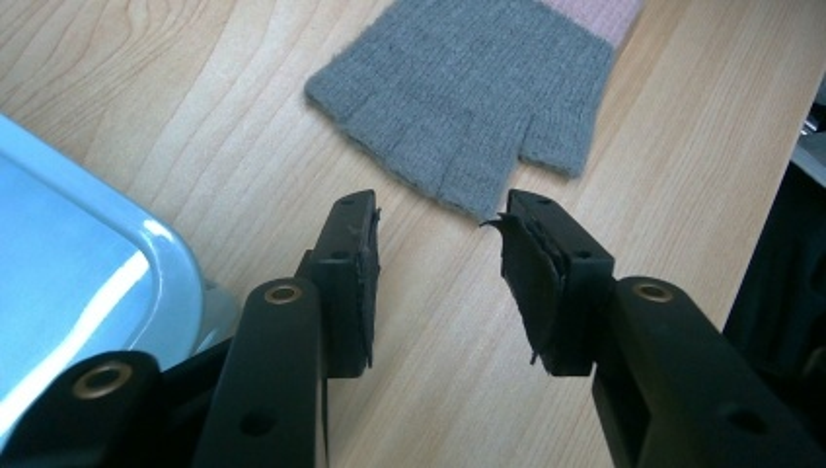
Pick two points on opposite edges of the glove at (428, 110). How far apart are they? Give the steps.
Physical size: about 12.2 cm
Opposite edges: (324, 110), (597, 110)
Apparent size = 597 - 324 = 273 px
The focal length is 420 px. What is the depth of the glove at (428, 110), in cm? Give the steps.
Distance = focal length * physical size / apparent size = 420 * 12.2 / 273 = 18.8 cm
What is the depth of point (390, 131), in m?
0.17
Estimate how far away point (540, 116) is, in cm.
18.8
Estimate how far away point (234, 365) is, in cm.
6.0
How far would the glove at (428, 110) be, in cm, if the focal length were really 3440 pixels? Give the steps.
Distance = focal length * physical size / apparent size = 3440 * 12.2 / 273 = 153.7 cm
